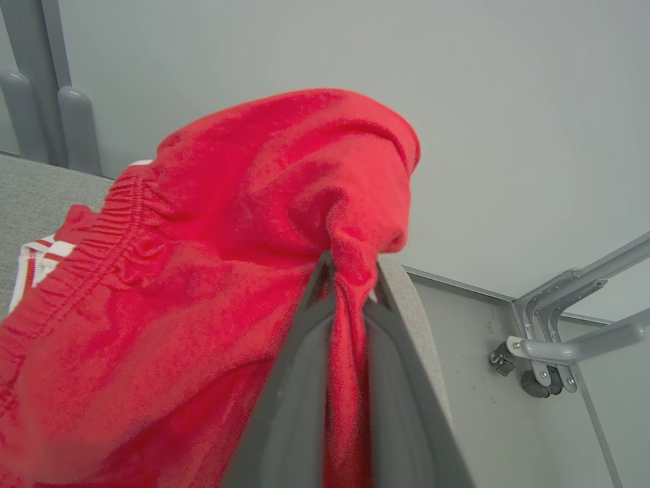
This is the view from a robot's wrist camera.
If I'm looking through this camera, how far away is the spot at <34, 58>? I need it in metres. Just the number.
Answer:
0.406
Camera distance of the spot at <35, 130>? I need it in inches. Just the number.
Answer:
18.6
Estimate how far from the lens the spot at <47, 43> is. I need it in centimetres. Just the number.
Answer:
39.4
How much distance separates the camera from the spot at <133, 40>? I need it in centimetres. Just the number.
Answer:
39.3
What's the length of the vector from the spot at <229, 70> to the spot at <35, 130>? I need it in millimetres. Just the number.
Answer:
294
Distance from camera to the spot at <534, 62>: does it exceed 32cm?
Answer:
Yep
